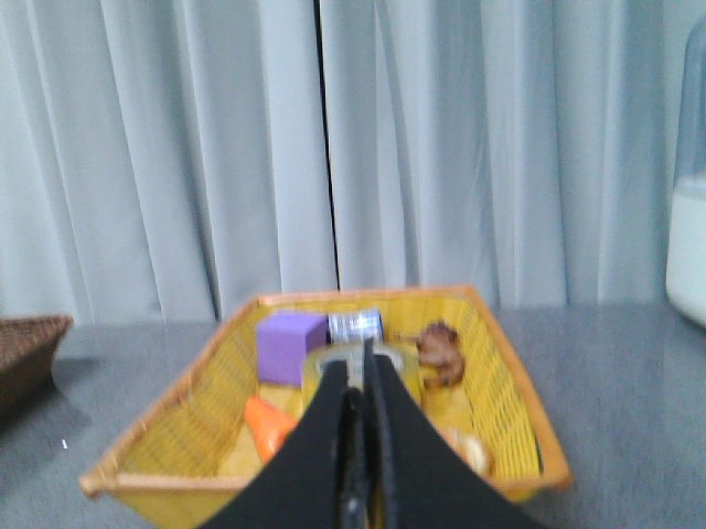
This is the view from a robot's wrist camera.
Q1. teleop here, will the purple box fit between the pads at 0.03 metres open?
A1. Nope

